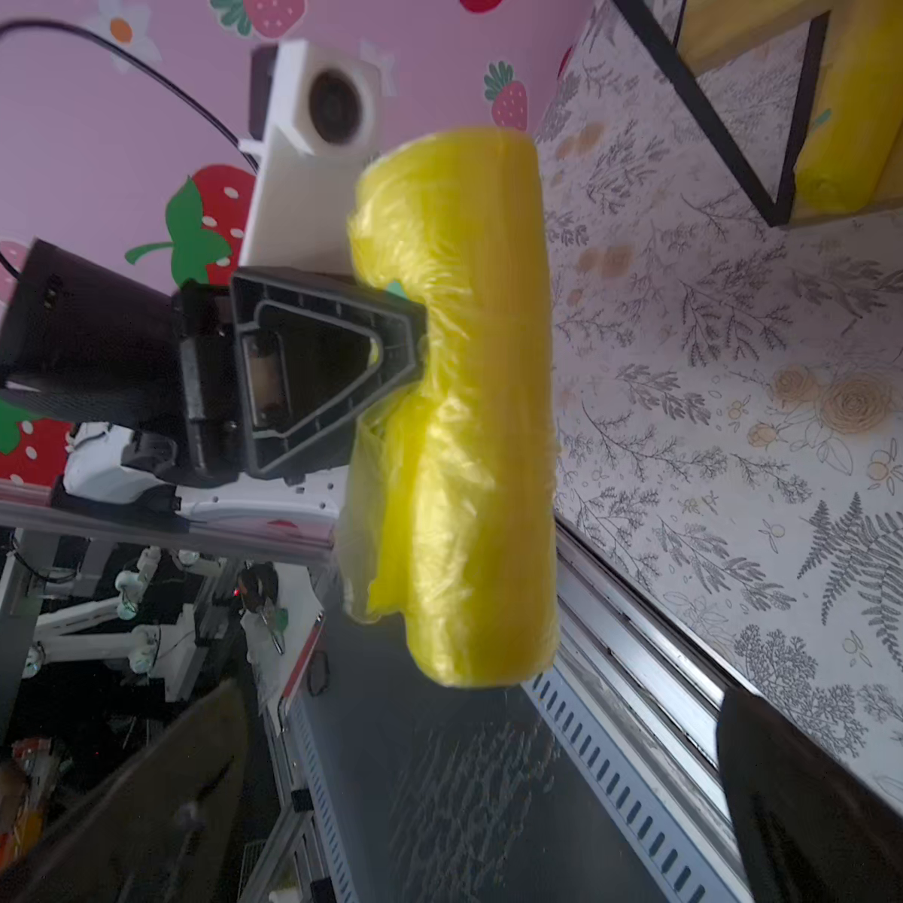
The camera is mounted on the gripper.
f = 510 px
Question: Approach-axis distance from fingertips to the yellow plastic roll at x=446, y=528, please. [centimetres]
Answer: I'd say 4.3cm.

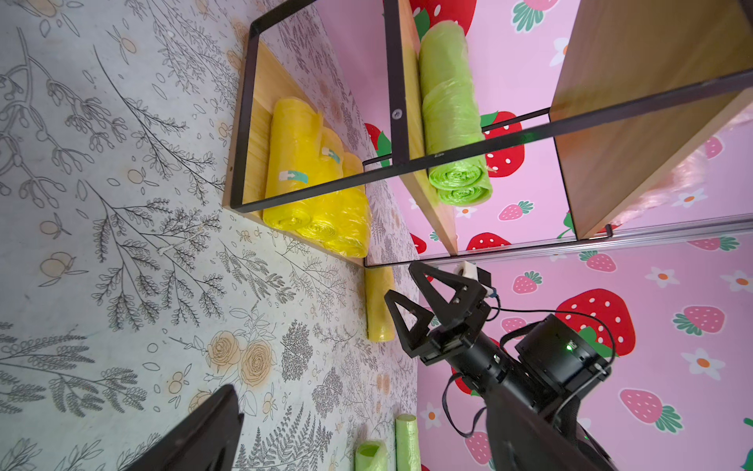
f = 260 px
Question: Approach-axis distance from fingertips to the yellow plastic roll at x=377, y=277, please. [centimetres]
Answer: I'd say 34.2cm.

